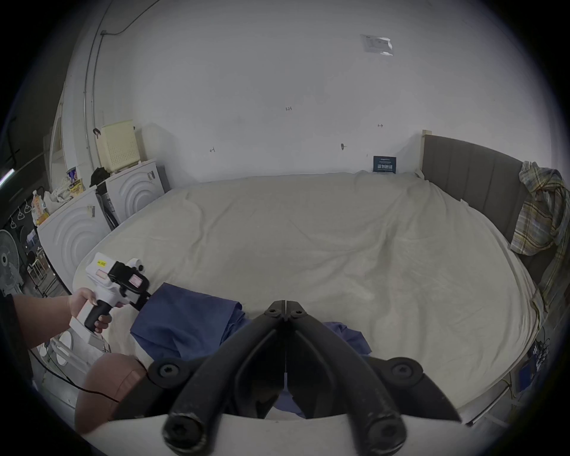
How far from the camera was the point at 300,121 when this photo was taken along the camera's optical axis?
38.74 inches

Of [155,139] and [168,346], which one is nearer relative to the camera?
[168,346]

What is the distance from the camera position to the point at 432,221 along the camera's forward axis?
1.397 ft

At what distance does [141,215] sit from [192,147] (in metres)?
0.73

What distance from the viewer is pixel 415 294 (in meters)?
0.25

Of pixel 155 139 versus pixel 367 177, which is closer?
pixel 367 177

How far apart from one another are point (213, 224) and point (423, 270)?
0.66 m

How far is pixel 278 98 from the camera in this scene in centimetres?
91.8

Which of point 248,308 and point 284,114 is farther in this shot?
point 284,114

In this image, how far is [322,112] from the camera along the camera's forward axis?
0.92 metres

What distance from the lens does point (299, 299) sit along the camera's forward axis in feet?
0.98

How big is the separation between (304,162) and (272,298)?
3.371 feet

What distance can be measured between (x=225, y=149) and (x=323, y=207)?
0.99m

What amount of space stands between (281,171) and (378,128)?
764 mm

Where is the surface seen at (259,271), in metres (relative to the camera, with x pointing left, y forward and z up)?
(0.059, 0.377, -0.099)

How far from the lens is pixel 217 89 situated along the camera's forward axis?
0.92m

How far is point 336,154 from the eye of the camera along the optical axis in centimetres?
105.5

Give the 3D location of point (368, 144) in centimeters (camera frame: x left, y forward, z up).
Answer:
(-56.9, 96.6, 57.2)

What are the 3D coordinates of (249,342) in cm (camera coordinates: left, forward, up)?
(1.6, 6.3, -5.1)

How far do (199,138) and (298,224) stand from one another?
47.97 inches

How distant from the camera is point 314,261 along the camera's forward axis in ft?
1.25

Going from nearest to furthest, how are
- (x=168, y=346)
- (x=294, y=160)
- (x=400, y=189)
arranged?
(x=168, y=346), (x=400, y=189), (x=294, y=160)

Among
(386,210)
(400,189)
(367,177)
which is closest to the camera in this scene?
(386,210)
